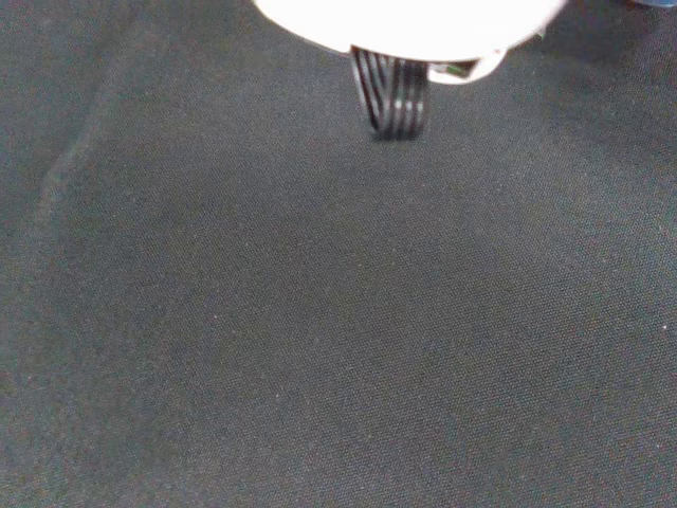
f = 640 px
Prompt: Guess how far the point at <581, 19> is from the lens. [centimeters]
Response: Somewhere near 21.1 centimeters.

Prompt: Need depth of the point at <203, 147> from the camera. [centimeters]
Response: 20.6 centimeters.

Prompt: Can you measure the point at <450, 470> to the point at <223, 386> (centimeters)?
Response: The distance is about 6.7 centimeters.

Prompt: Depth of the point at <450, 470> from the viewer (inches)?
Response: 6.9 inches or so.

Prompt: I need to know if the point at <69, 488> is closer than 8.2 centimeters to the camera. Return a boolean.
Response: False

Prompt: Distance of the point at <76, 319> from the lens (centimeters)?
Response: Looks like 19.3 centimeters.

